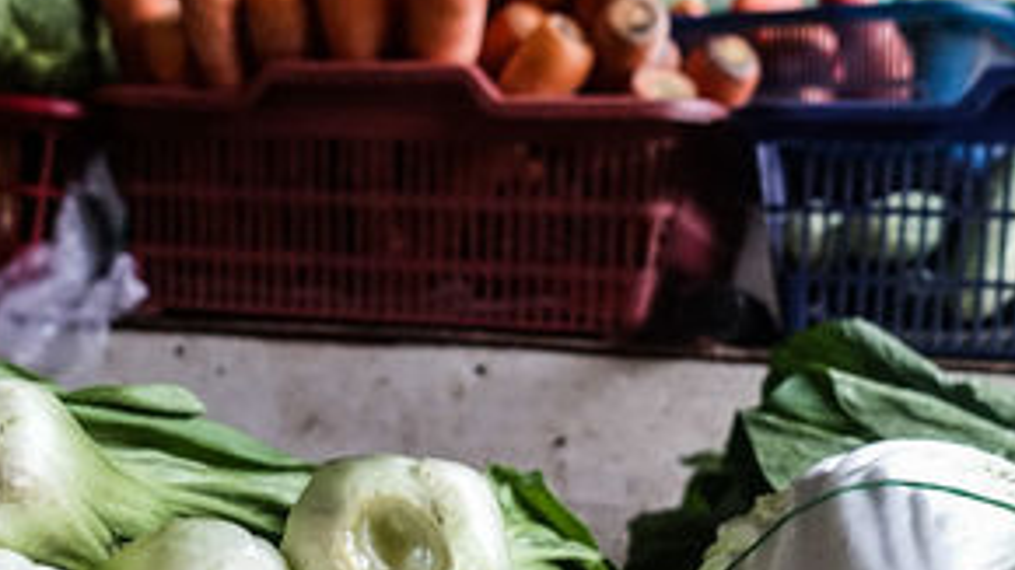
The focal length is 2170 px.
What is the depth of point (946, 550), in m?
0.74
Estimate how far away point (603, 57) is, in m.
1.30
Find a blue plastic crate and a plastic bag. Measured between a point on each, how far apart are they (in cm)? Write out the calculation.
Blue plastic crate: pixel (876, 50), depth ≈ 134.9 cm
Plastic bag: pixel (68, 285), depth ≈ 135.1 cm
Gap in the image plane ≈ 52.2 cm
Depth gap = 135.1 - 134.9 = 0.2 cm
Total distance = √(gap in the image plane² + depth gap²) = √(52.2² + 0.2²) = 52.2 cm
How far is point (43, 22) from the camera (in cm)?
134.9
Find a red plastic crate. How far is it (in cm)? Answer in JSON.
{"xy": [418, 197], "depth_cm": 131.5}
